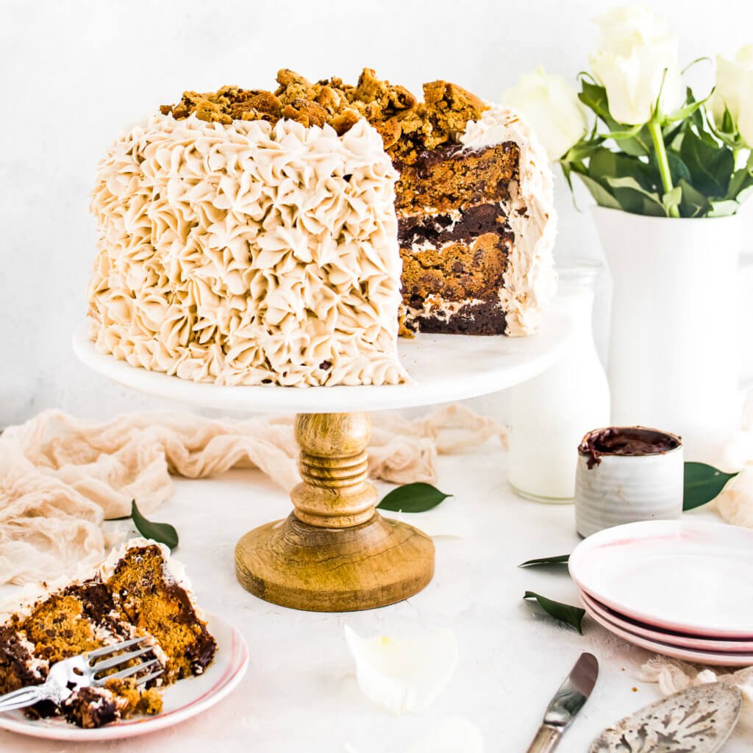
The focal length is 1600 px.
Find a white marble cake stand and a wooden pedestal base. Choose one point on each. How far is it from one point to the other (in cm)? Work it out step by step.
White marble cake stand: pixel (337, 466), depth ≈ 91.1 cm
Wooden pedestal base: pixel (334, 531), depth ≈ 91.7 cm
Offset across the image ≈ 3.8 cm
Depth offset = 91.7 - 91.1 = 0.6 cm
Straight-line distance = √(offset across the image² + depth offset²) = √(3.8² + 0.6²) = 3.8 cm
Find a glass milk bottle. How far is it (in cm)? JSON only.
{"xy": [559, 399], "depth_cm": 102.8}
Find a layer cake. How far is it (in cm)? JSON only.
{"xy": [318, 230], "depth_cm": 82.6}
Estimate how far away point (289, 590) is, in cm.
88.4
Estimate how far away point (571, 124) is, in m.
1.086
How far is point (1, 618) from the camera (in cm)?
79.5
